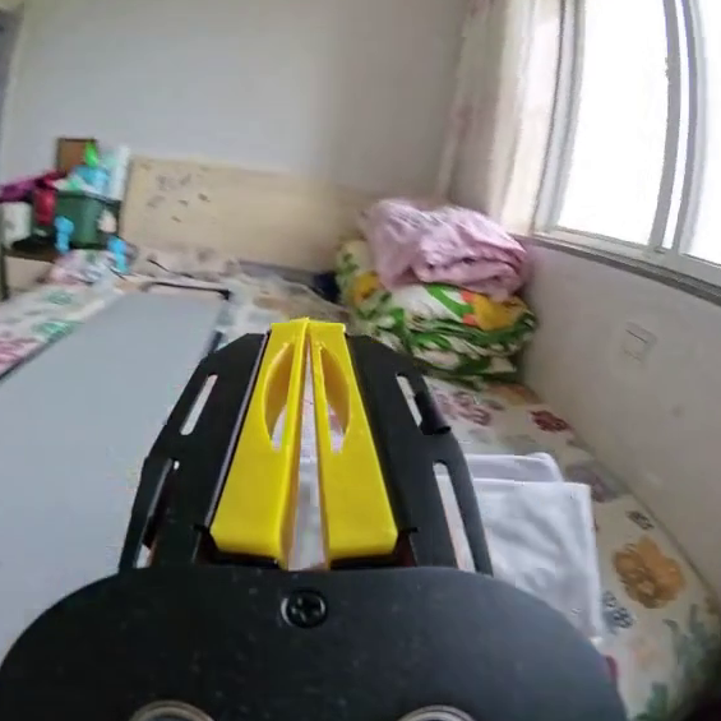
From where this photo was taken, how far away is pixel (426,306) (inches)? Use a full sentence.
The depth of pixel (426,306) is 66.0 inches.
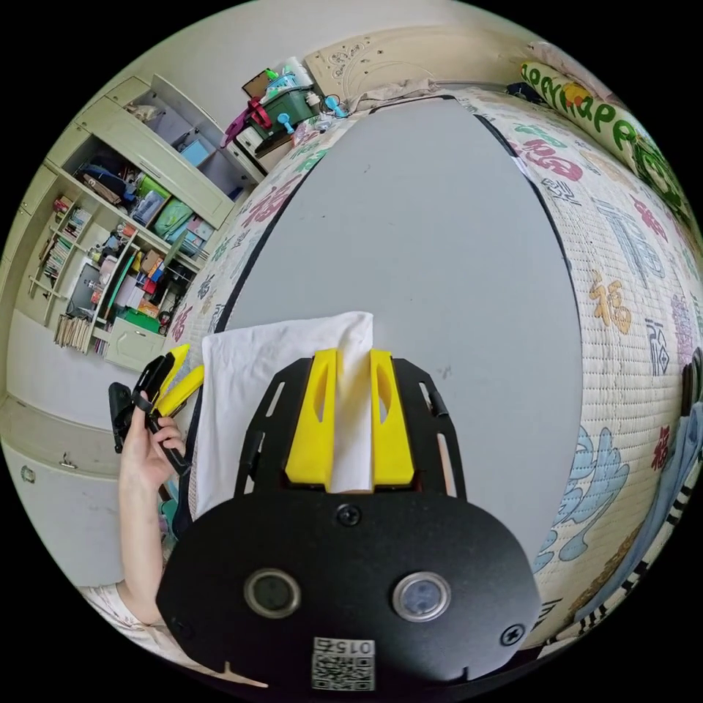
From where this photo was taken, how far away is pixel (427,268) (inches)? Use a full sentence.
The depth of pixel (427,268) is 10.9 inches.
